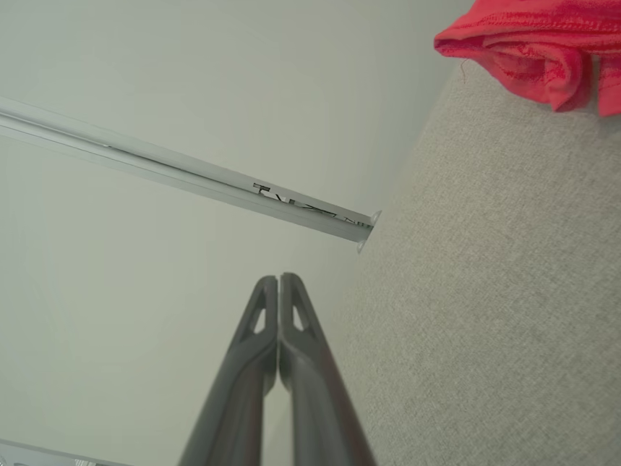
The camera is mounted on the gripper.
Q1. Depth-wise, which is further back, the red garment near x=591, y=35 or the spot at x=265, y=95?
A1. spot at x=265, y=95

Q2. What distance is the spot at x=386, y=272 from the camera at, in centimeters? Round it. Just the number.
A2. 36

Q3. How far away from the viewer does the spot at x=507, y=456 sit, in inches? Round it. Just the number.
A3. 7

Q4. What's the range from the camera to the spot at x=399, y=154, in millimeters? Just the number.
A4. 749

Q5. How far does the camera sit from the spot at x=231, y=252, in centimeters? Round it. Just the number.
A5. 80

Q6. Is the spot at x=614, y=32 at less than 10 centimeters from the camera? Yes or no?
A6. no

